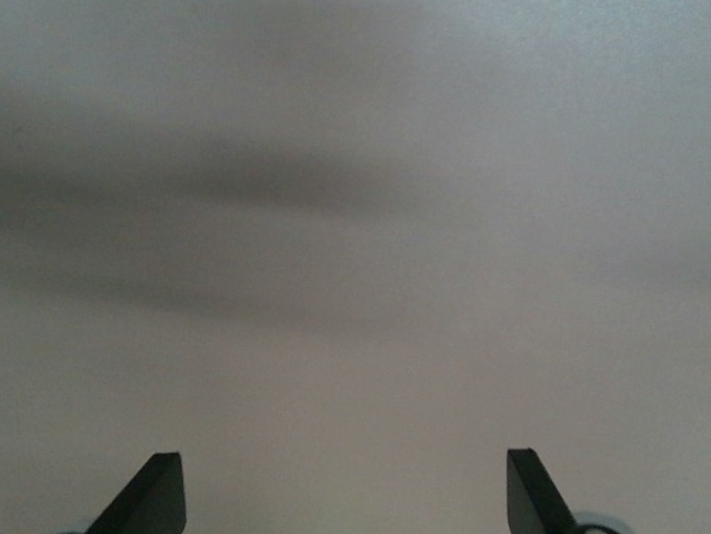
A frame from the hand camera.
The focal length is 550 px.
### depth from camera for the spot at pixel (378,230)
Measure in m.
About 0.41 m.

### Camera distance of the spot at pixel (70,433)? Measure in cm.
About 55 cm.

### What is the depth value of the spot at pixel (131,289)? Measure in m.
About 0.46 m.

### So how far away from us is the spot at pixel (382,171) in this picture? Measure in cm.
About 39 cm.

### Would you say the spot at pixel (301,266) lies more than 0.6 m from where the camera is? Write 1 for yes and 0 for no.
0

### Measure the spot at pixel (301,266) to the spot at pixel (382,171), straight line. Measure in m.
About 0.10 m.

